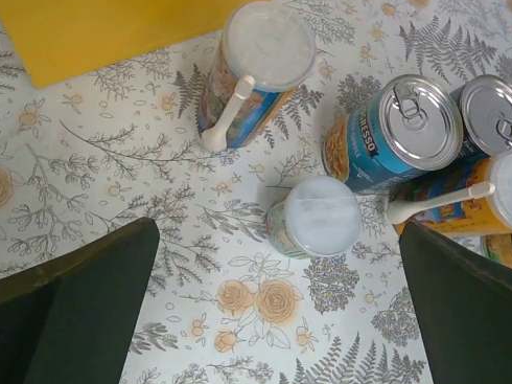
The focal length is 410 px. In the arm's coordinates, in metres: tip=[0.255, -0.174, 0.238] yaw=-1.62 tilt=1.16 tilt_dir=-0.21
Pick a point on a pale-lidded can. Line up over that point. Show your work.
Pale-lidded can: at (266, 44)
Where the gripper would land: (188, 263)
Gap right in the picture ≈ 0.025 m
Gap up in the picture ≈ 0.137 m
Picture right, in the arm's axes = (cos(yaw), sin(yaw)) = (cos(-1.62), sin(-1.62)) = (-0.049, -0.999)
Picture up, in the arm's axes = (-sin(yaw), cos(yaw)) = (0.999, -0.049)
Move = gap right × picture right + gap up × picture up = 0.025 × (-0.049, -0.999) + 0.137 × (0.999, -0.049) = (0.136, -0.032) m
Goal = tip + move = (0.255, -0.174) + (0.136, -0.032) = (0.391, -0.206) m
Distance to move = √(0.136² + (-0.032)²) = 0.140 m
Already lined up (within 0.02 m)? 0.140 ≥ 0.02, so no
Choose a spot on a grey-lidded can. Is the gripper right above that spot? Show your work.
Grey-lidded can: at (496, 113)
Where the gripper would land: (188, 263)
Gap right in the picture ≈ 0.261 m
Gap up in the picture ≈ 0.135 m
Picture right, in the arm's axes = (cos(yaw), sin(yaw)) = (cos(-1.62), sin(-1.62)) = (-0.049, -0.999)
Picture up, in the arm's axes = (-sin(yaw), cos(yaw)) = (0.999, -0.049)
Move = gap right × picture right + gap up × picture up = 0.261 × (-0.049, -0.999) + 0.135 × (0.999, -0.049) = (0.122, -0.267) m
Goal = tip + move = (0.255, -0.174) + (0.122, -0.267) = (0.377, -0.441) m
Distance to move = √(0.122² + (-0.267)²) = 0.294 m
Lined up (within 0.02 m)? 0.294 ≥ 0.02, so no
